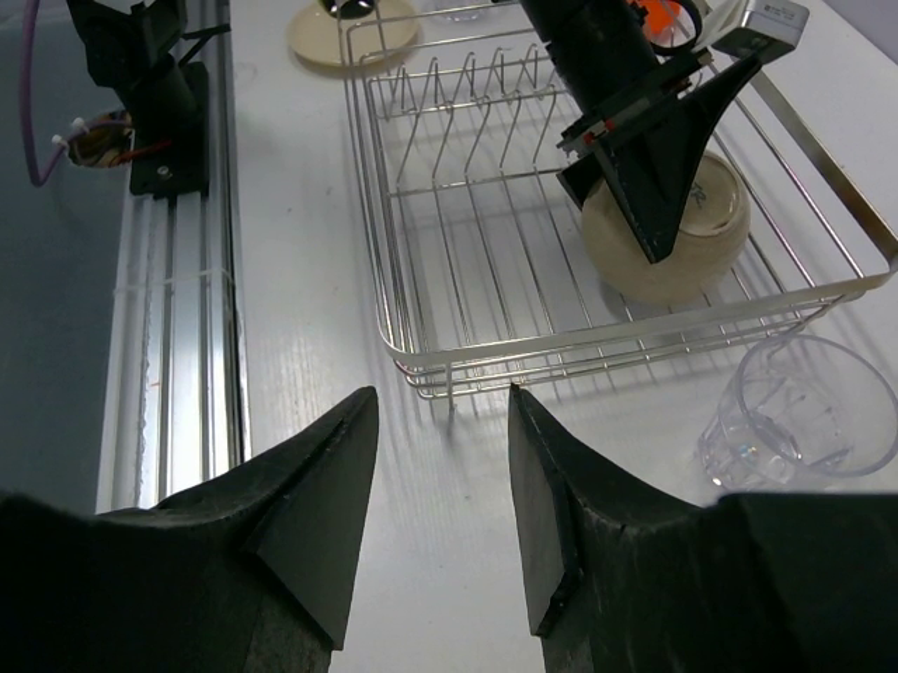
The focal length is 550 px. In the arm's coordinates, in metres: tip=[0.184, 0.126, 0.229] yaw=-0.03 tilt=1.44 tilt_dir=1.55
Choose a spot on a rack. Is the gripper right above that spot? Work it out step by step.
Rack: pixel (494, 297)
Going straight down, the gripper lands at: (464, 558)
Error right in the image ≈ 0.022 m
Error up in the image ≈ 0.197 m
Image right, in the arm's axes = (cos(yaw), sin(yaw)) = (cos(-0.03), sin(-0.03)) = (1.000, -0.030)
Image up, in the arm's axes = (-sin(yaw), cos(yaw)) = (0.030, 1.000)
Move = error right × image right + error up × image up = 0.022 × (1.000, -0.030) + 0.197 × (0.030, 1.000) = (0.028, 0.196) m
Goal = tip + move = (0.184, 0.126) + (0.028, 0.196) = (0.212, 0.322) m
Length of the move = √(0.028² + 0.196²) = 0.198 m
Lined up (within 0.02 m)? 0.198 ≥ 0.02, so no
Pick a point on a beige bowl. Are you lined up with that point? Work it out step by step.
Beige bowl: pixel (716, 225)
Going straight down, the gripper lands at: (464, 558)
Error right in the image ≈ 0.166 m
Error up in the image ≈ 0.190 m
Image right, in the arm's axes = (cos(yaw), sin(yaw)) = (cos(-0.03), sin(-0.03)) = (1.000, -0.030)
Image up, in the arm's axes = (-sin(yaw), cos(yaw)) = (0.030, 1.000)
Move = error right × image right + error up × image up = 0.166 × (1.000, -0.030) + 0.190 × (0.030, 1.000) = (0.172, 0.185) m
Goal = tip + move = (0.184, 0.126) + (0.172, 0.185) = (0.356, 0.311) m
Length of the move = √(0.172² + 0.185²) = 0.253 m
Lined up (within 0.02 m)? 0.253 ≥ 0.02, so no
